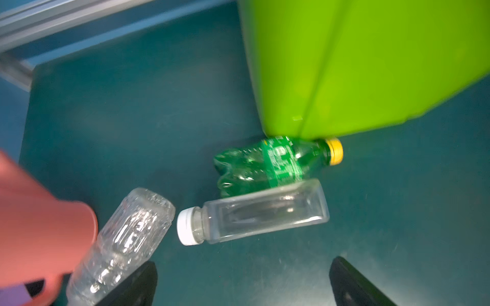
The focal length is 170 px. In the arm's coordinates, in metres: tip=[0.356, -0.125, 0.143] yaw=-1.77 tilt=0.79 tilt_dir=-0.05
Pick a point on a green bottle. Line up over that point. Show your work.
Green bottle: at (270, 164)
Where the gripper would land: (255, 242)
Offset right in the picture ~ 0.023 m
Offset up in the picture ~ 0.081 m
Picture right, in the arm's axes = (cos(yaw), sin(yaw)) = (cos(-1.77), sin(-1.77)) = (-0.198, -0.980)
Picture up, in the arm's axes = (-sin(yaw), cos(yaw)) = (0.980, -0.198)
Move = offset right * picture right + offset up * picture up = 0.023 * (-0.198, -0.980) + 0.081 * (0.980, -0.198) = (0.075, -0.039) m
Target = tip + move = (0.356, -0.125) + (0.075, -0.039) = (0.431, -0.164) m
Length of the move = sqrt(0.075**2 + (-0.039)**2) = 0.085 m
Lined up before the move (within 0.02 m)? 0.085 >= 0.02, so no
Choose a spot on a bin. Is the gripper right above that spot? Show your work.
Bin: at (370, 66)
Where the gripper would land: (255, 242)
Offset right in the picture ~ 0.094 m
Offset up in the picture ~ 0.120 m
Picture right, in the arm's axes = (cos(yaw), sin(yaw)) = (cos(-1.77), sin(-1.77)) = (-0.198, -0.980)
Picture up, in the arm's axes = (-sin(yaw), cos(yaw)) = (0.980, -0.198)
Move = offset right * picture right + offset up * picture up = 0.094 * (-0.198, -0.980) + 0.120 * (0.980, -0.198) = (0.099, -0.116) m
Target = tip + move = (0.356, -0.125) + (0.099, -0.116) = (0.455, -0.241) m
Length of the move = sqrt(0.099**2 + (-0.116)**2) = 0.153 m
Lined up (within 0.02 m)? 0.153 >= 0.02, so no
